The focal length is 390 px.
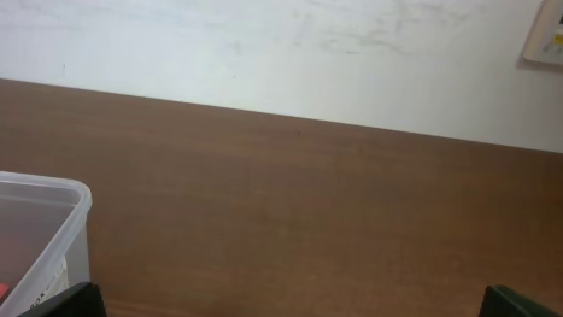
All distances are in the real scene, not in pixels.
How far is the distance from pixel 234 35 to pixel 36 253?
0.41m

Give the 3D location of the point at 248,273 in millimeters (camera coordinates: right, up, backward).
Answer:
(-27, -97, -331)

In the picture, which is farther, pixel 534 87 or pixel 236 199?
pixel 534 87

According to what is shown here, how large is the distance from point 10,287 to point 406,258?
32.9 centimetres

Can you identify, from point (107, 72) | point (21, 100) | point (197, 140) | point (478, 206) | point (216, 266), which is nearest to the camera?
point (216, 266)

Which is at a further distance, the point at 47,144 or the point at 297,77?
the point at 297,77

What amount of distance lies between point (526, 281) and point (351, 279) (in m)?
0.17

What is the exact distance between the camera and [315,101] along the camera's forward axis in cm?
62.3

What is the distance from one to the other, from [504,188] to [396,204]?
0.18 meters

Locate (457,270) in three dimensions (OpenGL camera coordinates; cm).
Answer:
(16.6, -10.6, -36.4)

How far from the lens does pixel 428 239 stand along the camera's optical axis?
399 millimetres

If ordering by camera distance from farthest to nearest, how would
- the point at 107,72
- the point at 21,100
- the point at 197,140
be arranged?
the point at 107,72 → the point at 21,100 → the point at 197,140

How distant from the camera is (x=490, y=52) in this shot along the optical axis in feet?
1.88

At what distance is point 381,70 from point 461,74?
12.2 centimetres

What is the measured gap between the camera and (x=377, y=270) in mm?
352

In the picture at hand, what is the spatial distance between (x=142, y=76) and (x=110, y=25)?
85 millimetres

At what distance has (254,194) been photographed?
1.414 ft

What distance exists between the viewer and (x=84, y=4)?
56.8 cm

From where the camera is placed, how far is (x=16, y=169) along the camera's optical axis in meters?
0.42

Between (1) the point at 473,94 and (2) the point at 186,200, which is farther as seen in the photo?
(1) the point at 473,94

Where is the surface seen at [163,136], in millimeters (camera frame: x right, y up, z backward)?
(-157, 29, -523)

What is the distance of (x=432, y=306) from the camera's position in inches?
12.69

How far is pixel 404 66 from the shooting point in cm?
59.0
